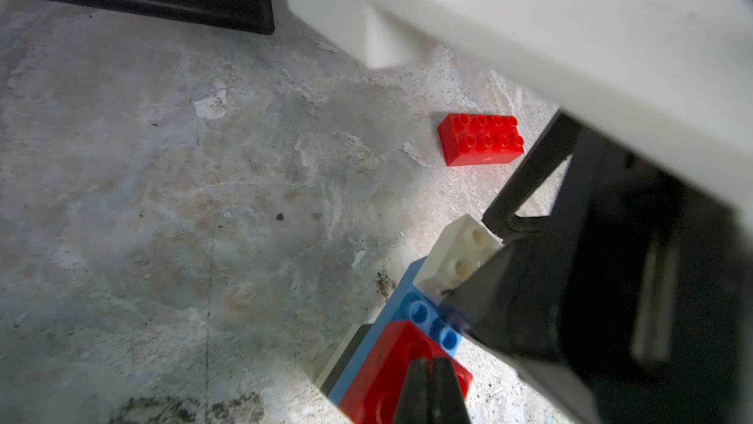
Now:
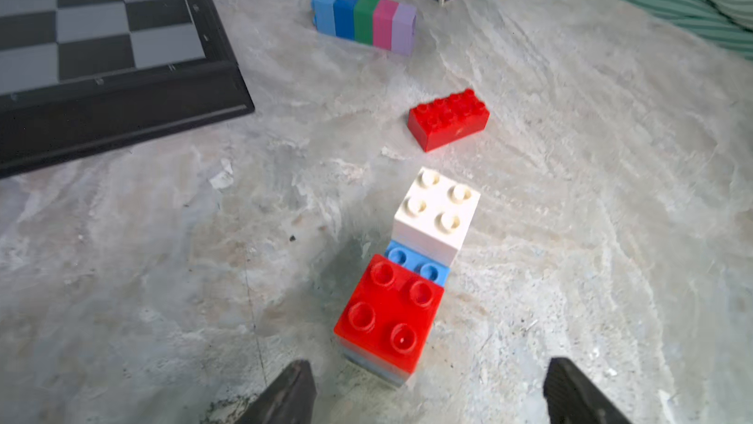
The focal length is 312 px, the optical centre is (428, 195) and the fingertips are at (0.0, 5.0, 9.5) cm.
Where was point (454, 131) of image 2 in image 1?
[485, 157]
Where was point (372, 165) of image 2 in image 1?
[390, 159]
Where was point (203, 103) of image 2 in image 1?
out of view
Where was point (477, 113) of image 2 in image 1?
[513, 148]
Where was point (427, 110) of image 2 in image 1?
[467, 124]
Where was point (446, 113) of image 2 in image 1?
[485, 136]
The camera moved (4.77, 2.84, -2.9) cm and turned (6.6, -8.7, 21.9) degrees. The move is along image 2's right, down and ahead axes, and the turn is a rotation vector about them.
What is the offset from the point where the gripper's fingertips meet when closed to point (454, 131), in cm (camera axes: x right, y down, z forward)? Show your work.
Match in image 1: (485, 157)
Lens distortion: small
Without the rotation = (485, 157) rotated by (-6.6, 8.7, -21.9) degrees = (521, 164)
Parallax in x = 521 - 454 = 67 px
Pixels from centre = 521 - 428 = 93 px
Depth = (focal length · move right - pixels from centre · move ahead) / parallax = (312 · 4.77 - 93 · (-2.9)) / 67 = (1488.24 - (-269.7)) / 67 = 1757.94 / 67 = 26.2 cm
Right of the camera ≈ 2.3 cm
Down from the camera ≈ -5.0 cm
From the fingertips = (right, down, depth) - fingertips = (2.3, -5.0, 26.2) - (0.0, 5.0, 9.5) = (2.3, -10.0, 16.7) cm
Would the fingertips close on that exact spot? no
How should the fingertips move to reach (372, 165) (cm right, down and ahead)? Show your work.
Match in image 1: (390, 159)
Lens distortion: small
Without the rotation = (390, 159) rotated by (-6.6, 8.7, -21.9) degrees = (433, 202)
Parallax in x = 433 - 372 = 61 px
Pixels from centre = 433 - 428 = 5 px
Depth = (focal length · move right - pixels from centre · move ahead) / parallax = (312 · 4.77 - 5 · (-2.9)) / 61 = (1488.24 - (-14.5)) / 61 = 1502.74 / 61 = 24.6 cm
Right of the camera ≈ -4.4 cm
Down from the camera ≈ -2.2 cm
From the fingertips = (right, down, depth) - fingertips = (-4.4, -2.2, 24.6) - (0.0, 5.0, 9.5) = (-4.4, -7.2, 15.1) cm
Would the fingertips close on that exact spot? no
